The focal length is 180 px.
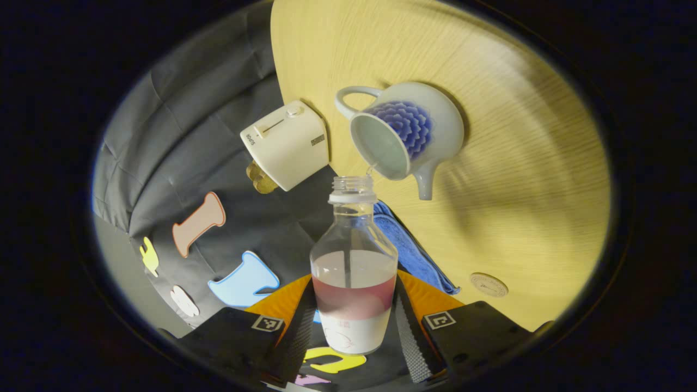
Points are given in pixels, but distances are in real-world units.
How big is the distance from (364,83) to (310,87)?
0.508 ft

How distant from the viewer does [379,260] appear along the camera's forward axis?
0.100 m

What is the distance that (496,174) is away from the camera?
12.3cm

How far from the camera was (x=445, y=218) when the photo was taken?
244mm

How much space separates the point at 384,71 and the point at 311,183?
0.432 metres

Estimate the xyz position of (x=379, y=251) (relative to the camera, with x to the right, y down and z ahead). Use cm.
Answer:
(1.9, 3.7, 10.2)

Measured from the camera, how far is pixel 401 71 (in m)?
0.115

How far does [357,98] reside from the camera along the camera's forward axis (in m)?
0.196

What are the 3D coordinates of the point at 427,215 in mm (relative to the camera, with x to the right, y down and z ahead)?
(138, 31, 281)

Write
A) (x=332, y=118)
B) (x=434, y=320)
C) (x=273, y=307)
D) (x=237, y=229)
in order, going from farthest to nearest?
(x=237, y=229)
(x=332, y=118)
(x=273, y=307)
(x=434, y=320)

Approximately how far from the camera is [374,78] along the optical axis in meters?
0.146

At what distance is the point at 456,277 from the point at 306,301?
0.385m

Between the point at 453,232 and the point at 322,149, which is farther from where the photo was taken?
the point at 322,149

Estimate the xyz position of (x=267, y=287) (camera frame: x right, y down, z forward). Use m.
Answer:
(-0.255, 0.313, 0.440)

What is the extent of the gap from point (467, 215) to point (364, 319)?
0.195 metres

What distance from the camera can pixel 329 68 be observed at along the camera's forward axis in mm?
182

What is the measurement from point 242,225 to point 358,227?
1.638 feet

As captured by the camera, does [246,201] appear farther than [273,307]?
Yes

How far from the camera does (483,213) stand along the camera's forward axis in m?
0.167

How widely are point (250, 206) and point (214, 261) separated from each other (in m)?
0.270

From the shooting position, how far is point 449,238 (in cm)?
26.4

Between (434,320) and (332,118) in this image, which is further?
(332,118)

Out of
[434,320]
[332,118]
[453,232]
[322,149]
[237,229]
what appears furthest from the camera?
[237,229]
